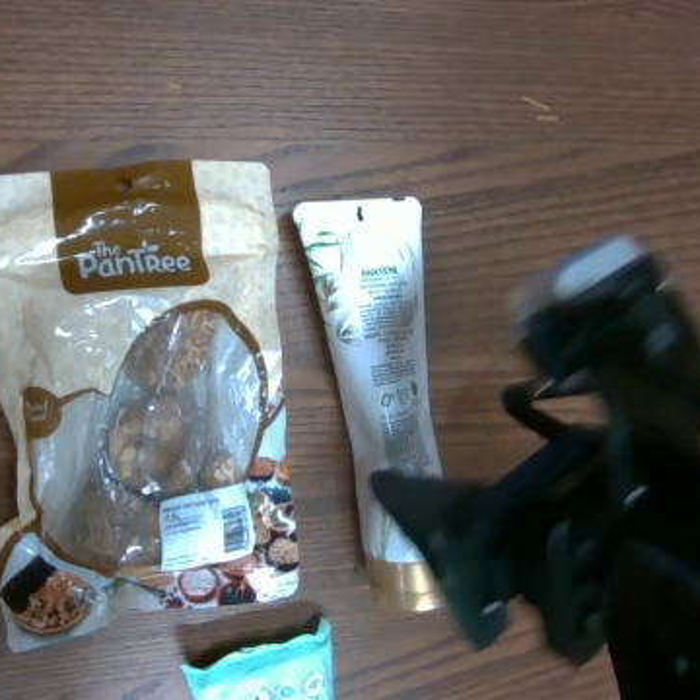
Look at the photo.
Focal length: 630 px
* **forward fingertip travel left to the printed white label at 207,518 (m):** 0.175
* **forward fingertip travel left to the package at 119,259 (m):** 0.214
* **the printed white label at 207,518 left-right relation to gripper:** left
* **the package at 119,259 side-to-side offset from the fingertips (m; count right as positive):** -0.067
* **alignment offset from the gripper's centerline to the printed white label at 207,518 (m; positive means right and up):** [-0.028, -0.141]
